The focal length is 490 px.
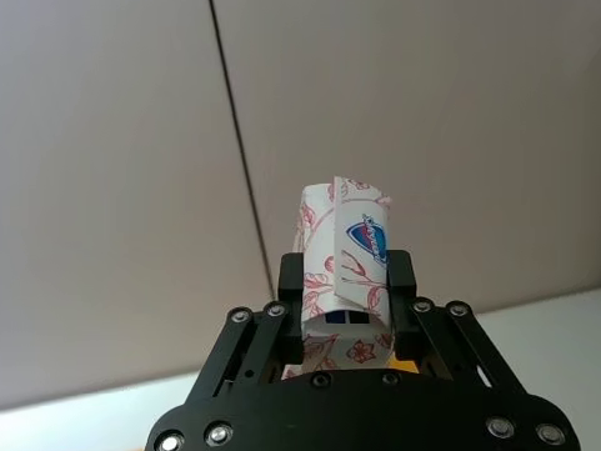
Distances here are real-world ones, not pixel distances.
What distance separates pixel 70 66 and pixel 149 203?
0.438 ft

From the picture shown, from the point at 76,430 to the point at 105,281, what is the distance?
16.3cm

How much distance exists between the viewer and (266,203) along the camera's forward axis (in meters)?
0.48

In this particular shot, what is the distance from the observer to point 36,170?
1.449 feet

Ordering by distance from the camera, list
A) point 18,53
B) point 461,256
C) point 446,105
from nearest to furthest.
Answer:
point 18,53
point 446,105
point 461,256

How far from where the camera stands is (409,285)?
0.15 meters

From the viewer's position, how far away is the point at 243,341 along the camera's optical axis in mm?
145

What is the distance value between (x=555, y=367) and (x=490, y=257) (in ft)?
0.42

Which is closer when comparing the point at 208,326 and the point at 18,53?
the point at 18,53

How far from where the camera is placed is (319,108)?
1.447ft

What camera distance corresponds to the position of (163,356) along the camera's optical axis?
1.837 feet

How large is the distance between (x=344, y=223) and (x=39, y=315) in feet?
1.52

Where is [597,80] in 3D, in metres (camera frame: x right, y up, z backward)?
(0.278, 0.136, -0.439)

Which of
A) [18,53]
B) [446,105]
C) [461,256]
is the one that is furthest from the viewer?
[461,256]

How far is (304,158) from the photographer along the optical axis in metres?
0.46

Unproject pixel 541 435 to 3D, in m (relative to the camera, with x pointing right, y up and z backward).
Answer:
(0.051, -0.044, -0.102)

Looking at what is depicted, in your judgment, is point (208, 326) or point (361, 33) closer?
point (361, 33)

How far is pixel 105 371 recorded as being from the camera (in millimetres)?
562

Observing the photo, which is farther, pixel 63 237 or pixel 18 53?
pixel 63 237

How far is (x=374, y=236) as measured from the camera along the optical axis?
160mm

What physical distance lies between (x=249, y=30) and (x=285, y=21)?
3.1cm

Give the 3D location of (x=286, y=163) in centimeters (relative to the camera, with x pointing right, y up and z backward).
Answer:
(-1.3, 5.9, -46.2)

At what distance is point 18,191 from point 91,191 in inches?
2.48
